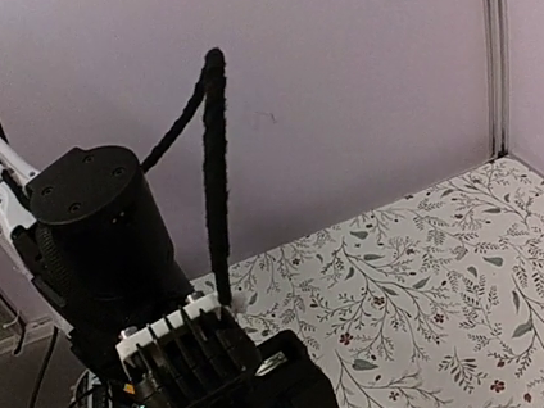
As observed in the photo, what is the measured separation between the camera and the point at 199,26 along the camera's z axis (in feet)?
1.922

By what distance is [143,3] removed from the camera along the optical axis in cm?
54.9

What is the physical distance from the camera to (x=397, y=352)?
1.681 ft

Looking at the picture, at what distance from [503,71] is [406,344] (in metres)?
0.544

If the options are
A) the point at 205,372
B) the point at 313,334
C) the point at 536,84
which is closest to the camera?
the point at 205,372

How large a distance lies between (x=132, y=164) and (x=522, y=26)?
2.357ft

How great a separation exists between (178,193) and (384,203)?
391mm

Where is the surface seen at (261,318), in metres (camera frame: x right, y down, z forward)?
(-0.017, 0.167, 0.624)

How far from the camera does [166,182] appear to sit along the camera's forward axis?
0.693 meters

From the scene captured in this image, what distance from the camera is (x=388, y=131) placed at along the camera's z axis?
75.6 centimetres

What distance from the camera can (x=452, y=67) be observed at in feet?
2.362

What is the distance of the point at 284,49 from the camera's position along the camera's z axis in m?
0.635

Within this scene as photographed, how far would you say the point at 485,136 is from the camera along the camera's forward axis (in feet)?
2.683

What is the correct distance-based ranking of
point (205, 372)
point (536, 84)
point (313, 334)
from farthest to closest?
point (536, 84) → point (313, 334) → point (205, 372)

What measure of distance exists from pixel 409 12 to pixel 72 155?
622 mm

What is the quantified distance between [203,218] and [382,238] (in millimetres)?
302

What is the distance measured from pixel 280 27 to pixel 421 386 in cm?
52.7

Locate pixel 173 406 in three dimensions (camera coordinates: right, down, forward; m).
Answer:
(-0.025, 0.050, 0.100)

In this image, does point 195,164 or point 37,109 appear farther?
point 195,164

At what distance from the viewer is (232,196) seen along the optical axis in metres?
0.738

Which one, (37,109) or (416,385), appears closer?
(416,385)

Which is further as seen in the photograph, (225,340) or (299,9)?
(299,9)

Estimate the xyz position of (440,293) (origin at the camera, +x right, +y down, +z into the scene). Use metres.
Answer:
(0.233, 0.124, 0.567)
